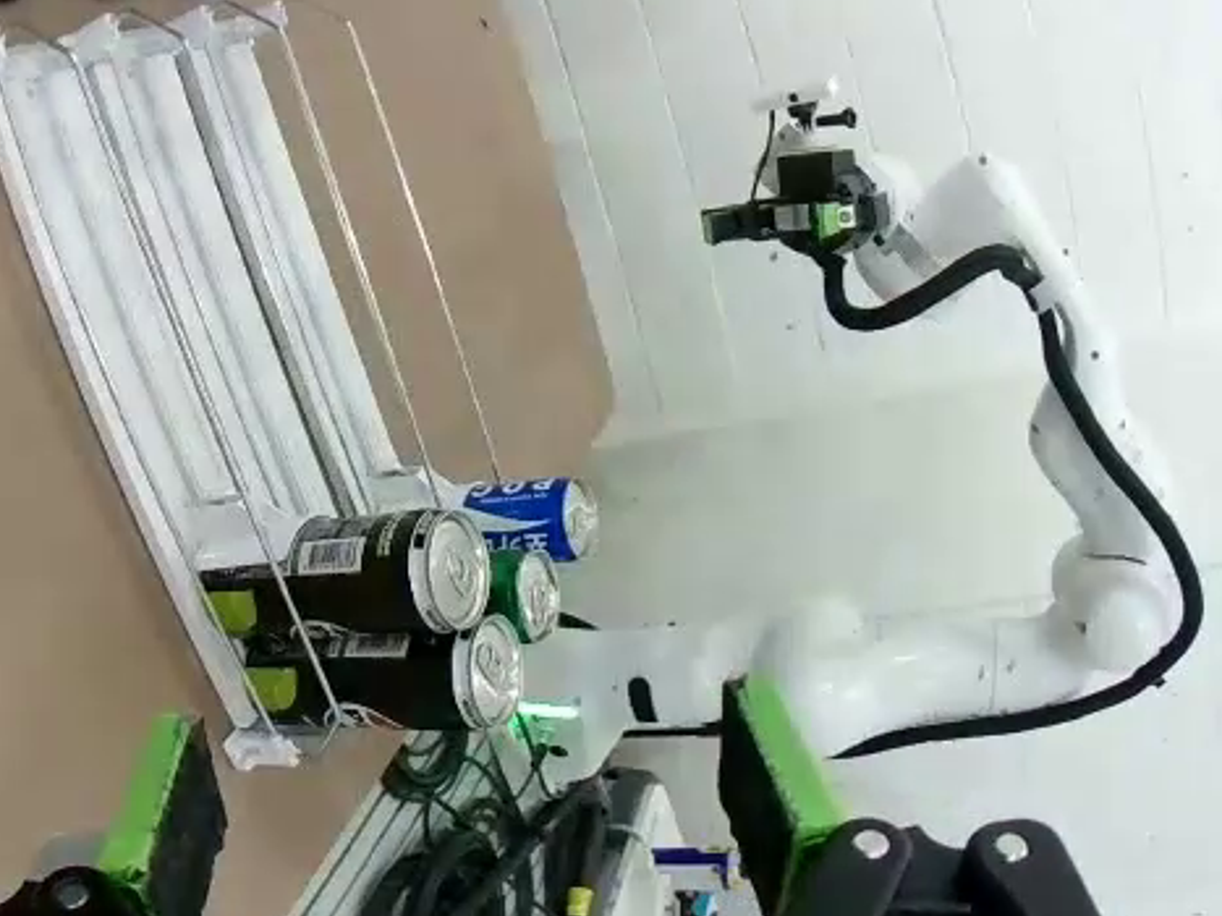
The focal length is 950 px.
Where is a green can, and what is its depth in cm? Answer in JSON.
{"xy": [524, 598], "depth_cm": 47.8}
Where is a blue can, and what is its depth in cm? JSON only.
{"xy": [545, 516], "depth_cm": 54.5}
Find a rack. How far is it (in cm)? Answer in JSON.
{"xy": [163, 215], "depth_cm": 46.1}
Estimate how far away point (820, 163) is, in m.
0.73
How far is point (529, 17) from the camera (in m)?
1.89
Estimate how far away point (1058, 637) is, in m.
0.77
